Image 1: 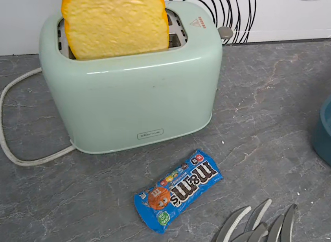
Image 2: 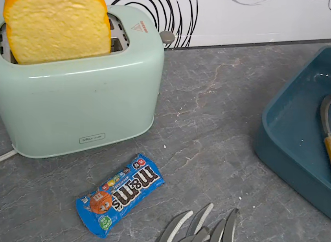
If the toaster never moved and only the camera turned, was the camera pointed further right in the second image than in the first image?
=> yes
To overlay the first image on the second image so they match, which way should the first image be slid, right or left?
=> left
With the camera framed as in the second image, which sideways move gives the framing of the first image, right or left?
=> left
